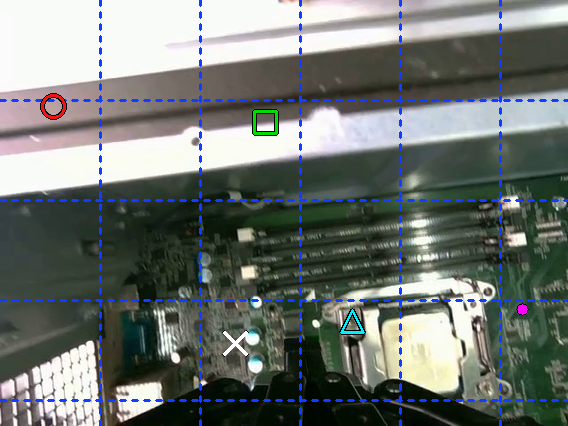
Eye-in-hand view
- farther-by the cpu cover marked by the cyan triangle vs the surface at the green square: 0.14 meters
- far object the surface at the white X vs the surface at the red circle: The surface at the white X
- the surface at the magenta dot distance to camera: 0.20 meters
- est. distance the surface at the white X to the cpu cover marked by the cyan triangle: 0.07 meters
